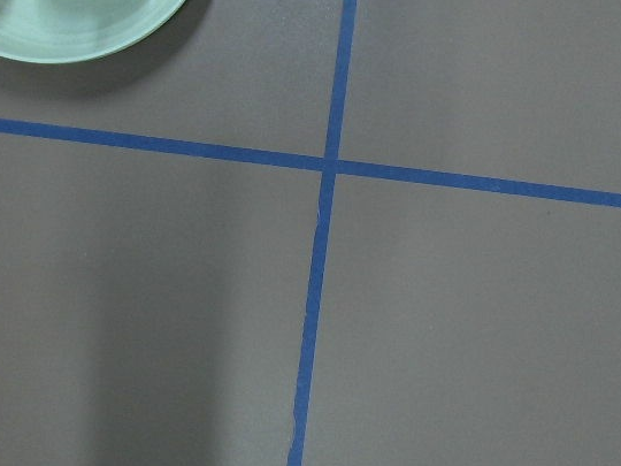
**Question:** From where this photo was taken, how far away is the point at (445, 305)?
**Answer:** Depth: 394 mm.

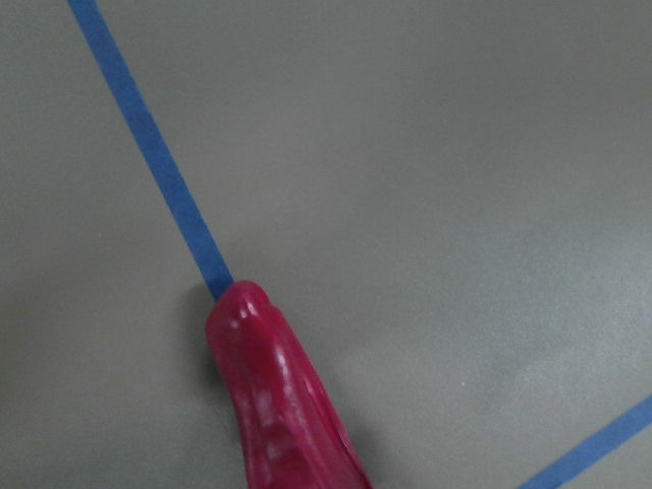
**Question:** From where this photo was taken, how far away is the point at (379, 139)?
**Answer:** Depth: 218 mm.

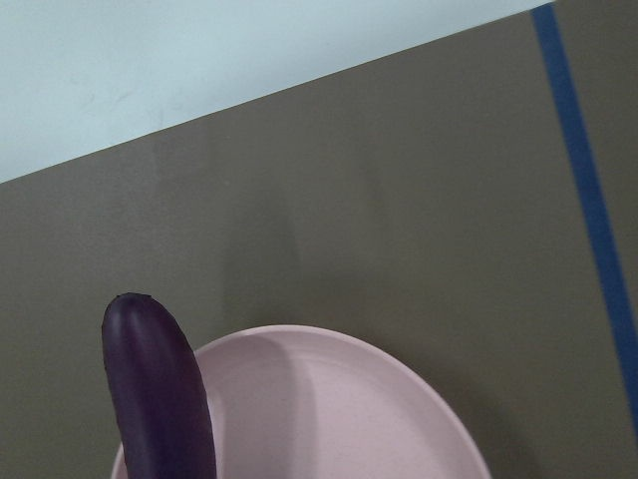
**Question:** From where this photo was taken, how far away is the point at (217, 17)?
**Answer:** Depth: 305 mm.

